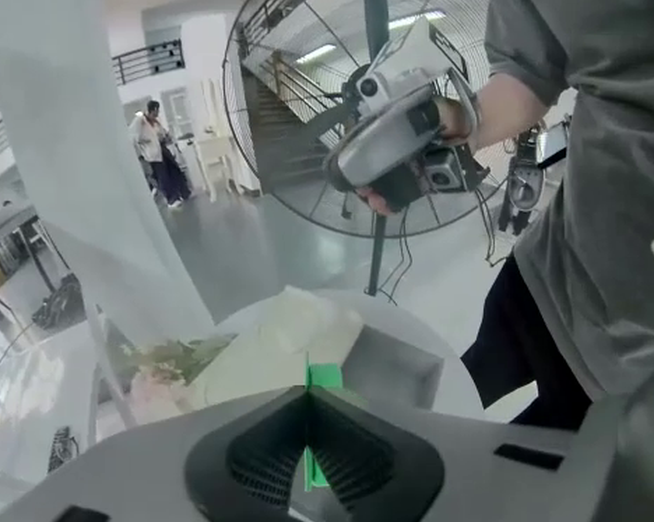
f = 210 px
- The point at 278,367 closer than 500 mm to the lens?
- yes
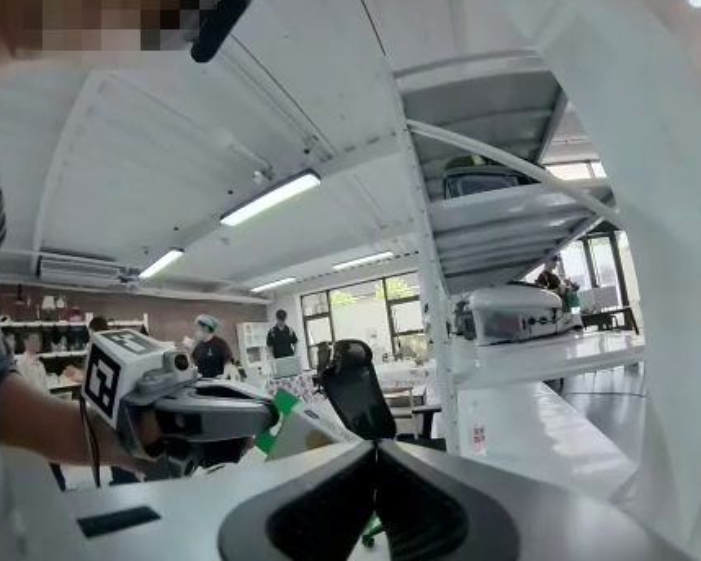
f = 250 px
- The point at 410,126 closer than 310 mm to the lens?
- no
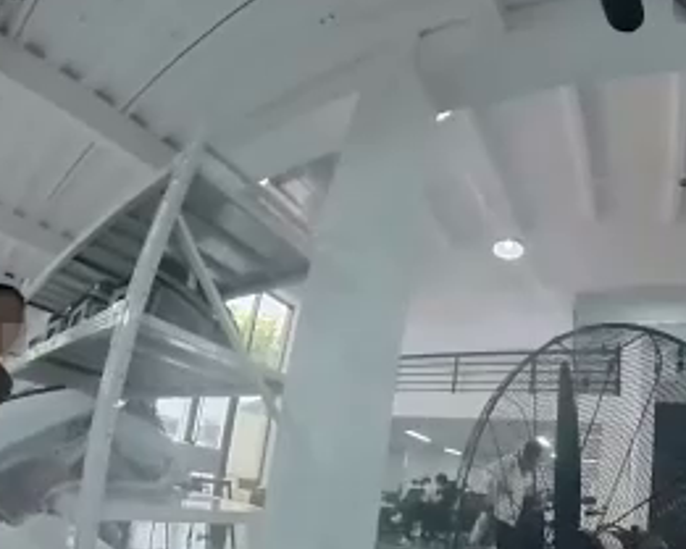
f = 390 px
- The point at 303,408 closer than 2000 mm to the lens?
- yes
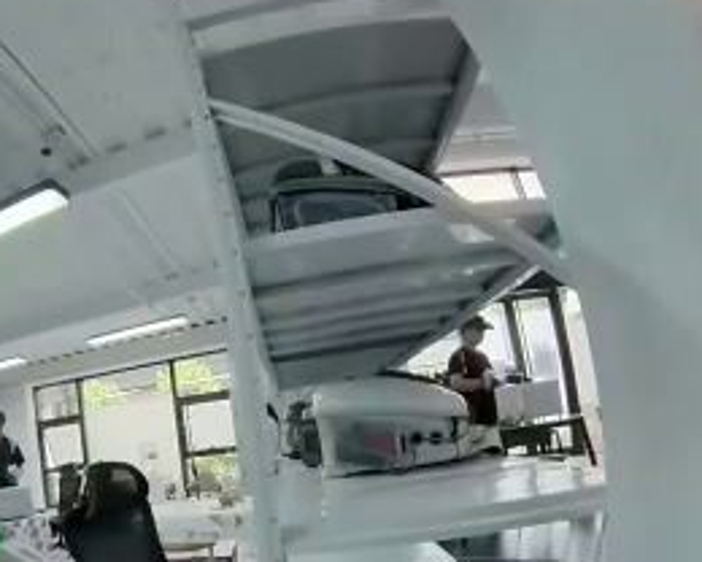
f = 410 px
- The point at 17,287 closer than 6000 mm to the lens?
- yes
